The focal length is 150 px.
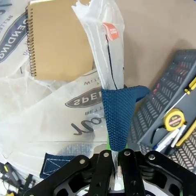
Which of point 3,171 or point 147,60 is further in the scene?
point 3,171

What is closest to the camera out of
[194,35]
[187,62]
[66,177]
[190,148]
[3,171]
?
[66,177]

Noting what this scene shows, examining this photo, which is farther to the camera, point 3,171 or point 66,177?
point 3,171

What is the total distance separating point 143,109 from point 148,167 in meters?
0.273

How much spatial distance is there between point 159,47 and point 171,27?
0.064 meters

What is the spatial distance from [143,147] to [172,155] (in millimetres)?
117

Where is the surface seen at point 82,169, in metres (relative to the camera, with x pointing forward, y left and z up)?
(0.091, 0.010, -0.048)

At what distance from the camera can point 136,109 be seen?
1.262 feet

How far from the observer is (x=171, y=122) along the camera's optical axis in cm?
37.4

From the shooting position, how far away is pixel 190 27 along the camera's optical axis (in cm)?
30.6

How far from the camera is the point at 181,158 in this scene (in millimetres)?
374

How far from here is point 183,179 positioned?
6.9 centimetres

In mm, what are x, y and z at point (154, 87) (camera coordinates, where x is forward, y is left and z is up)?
(354, -142, 27)

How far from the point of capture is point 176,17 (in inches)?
11.88

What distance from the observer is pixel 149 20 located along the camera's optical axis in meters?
0.312

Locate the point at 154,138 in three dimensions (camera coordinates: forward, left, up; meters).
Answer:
(0.415, -0.171, -0.123)

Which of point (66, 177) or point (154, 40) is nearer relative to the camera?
point (66, 177)

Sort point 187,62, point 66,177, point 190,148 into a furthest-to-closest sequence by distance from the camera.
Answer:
1. point 190,148
2. point 187,62
3. point 66,177

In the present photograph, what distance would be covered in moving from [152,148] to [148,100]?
175 millimetres

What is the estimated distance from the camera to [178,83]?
249mm

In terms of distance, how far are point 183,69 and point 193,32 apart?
155 mm

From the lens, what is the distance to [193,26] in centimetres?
30.4

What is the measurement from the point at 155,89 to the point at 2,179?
995mm
